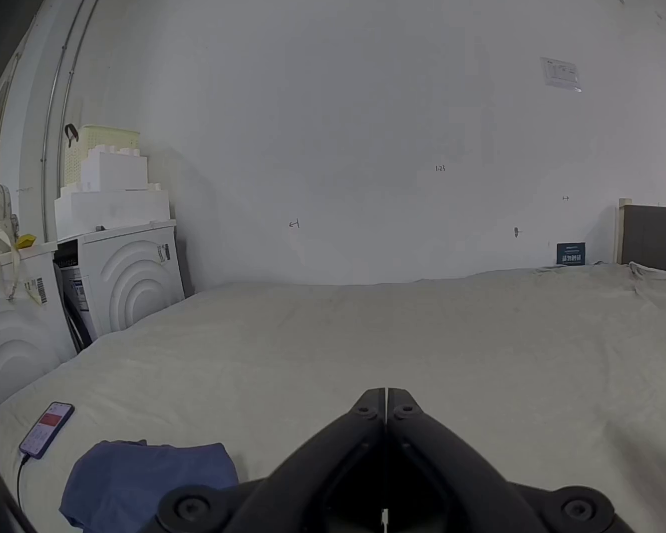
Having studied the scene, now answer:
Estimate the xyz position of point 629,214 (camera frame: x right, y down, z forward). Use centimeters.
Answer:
(130.6, -24.8, 76.4)

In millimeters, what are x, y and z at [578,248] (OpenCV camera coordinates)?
(1144, -91, 982)

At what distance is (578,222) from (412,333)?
1065 millimetres

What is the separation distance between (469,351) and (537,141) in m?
1.052

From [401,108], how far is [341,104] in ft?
0.856

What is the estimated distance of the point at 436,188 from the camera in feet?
3.575

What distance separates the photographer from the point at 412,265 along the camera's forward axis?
1172mm

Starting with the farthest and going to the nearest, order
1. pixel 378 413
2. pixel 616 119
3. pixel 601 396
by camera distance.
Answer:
pixel 616 119, pixel 601 396, pixel 378 413

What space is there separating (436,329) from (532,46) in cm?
140.2

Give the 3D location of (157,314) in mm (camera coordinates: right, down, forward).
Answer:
(-635, 166, 897)

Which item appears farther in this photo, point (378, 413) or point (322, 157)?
point (322, 157)

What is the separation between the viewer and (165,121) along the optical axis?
50.90 inches

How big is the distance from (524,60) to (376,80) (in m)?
0.722

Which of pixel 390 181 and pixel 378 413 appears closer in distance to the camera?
pixel 378 413

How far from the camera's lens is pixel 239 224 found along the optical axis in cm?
130.4

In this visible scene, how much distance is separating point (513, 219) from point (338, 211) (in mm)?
769

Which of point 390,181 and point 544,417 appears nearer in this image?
point 544,417

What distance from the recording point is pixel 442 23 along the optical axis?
0.918 m

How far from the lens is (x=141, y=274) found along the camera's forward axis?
1.021 metres

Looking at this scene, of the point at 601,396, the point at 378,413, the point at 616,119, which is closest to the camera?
the point at 378,413

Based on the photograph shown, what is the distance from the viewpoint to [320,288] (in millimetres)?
1110

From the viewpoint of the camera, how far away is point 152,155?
4.415ft

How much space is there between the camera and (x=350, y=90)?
1.081 metres
